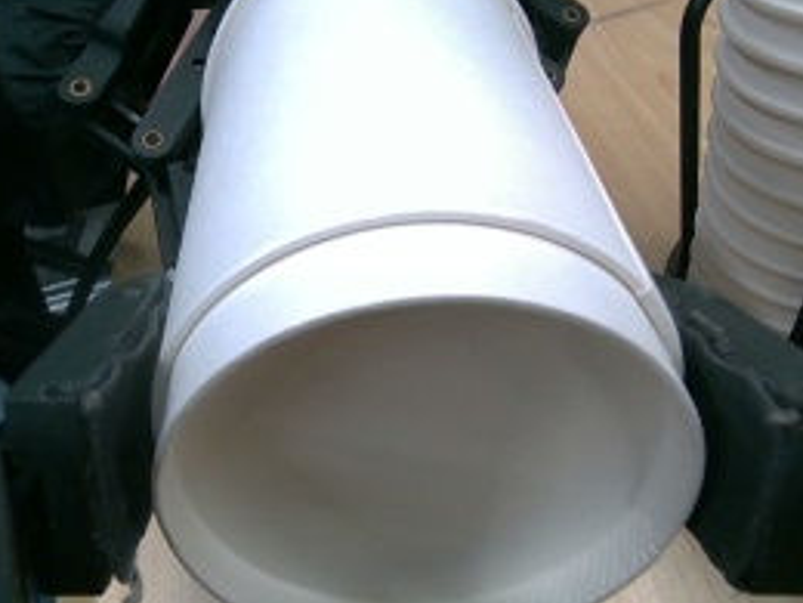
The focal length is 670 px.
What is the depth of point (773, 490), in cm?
6.8
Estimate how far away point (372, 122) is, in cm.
8.1
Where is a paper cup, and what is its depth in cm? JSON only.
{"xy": [430, 459], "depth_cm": 8.0}
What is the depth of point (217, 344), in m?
0.068
